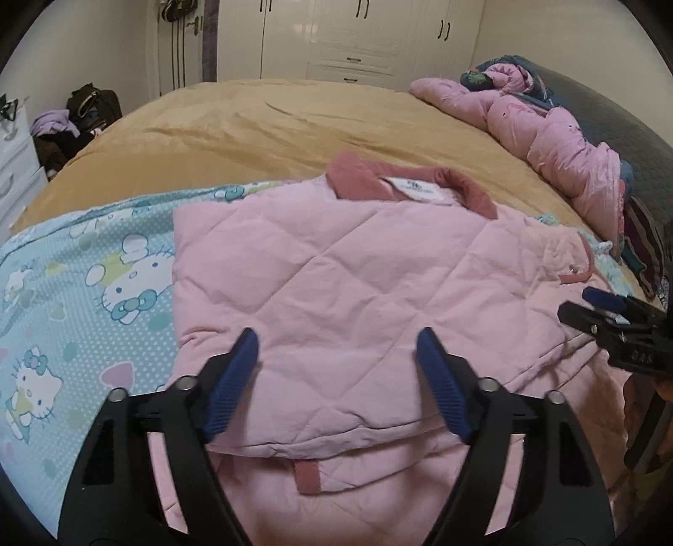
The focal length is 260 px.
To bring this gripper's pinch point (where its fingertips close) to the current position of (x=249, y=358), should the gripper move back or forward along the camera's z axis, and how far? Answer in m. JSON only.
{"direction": "back", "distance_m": 0.030}

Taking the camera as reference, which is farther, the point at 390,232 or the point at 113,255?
the point at 113,255

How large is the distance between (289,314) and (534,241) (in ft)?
0.79

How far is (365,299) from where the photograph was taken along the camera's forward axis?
0.14 m

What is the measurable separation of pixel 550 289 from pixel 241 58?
2.46m

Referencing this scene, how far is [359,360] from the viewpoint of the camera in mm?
118

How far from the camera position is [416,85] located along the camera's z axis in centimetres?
115.8

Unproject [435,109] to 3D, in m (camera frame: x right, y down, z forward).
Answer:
(0.495, -0.783, 1.048)

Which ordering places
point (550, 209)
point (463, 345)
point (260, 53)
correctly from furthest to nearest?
point (260, 53)
point (550, 209)
point (463, 345)

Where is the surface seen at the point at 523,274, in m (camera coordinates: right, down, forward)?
(0.154, 0.007, 0.174)

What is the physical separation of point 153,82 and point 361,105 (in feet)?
9.05

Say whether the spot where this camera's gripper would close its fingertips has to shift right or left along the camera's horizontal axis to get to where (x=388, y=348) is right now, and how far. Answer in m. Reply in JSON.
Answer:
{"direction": "right", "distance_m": 0.026}

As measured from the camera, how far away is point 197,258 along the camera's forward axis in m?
0.15

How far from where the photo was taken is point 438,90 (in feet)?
3.35

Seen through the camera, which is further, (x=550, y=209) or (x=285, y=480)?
(x=550, y=209)

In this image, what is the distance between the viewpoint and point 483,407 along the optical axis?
61 millimetres

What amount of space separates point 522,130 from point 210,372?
110.8 cm

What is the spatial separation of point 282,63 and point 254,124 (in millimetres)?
1860

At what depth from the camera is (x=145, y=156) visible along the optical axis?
364 mm

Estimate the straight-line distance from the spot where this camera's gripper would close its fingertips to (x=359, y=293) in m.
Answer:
0.03

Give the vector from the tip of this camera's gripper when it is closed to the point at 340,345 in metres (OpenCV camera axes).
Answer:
(0.002, 0.004, -0.007)

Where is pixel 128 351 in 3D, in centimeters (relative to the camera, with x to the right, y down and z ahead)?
(-17.2, 7.0, 15.4)

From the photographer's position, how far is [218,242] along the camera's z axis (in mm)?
157

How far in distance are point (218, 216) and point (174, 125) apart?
0.55 m

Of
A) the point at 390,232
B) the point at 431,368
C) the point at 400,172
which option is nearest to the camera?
the point at 431,368

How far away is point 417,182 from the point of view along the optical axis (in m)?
0.33

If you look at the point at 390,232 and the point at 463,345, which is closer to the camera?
the point at 463,345
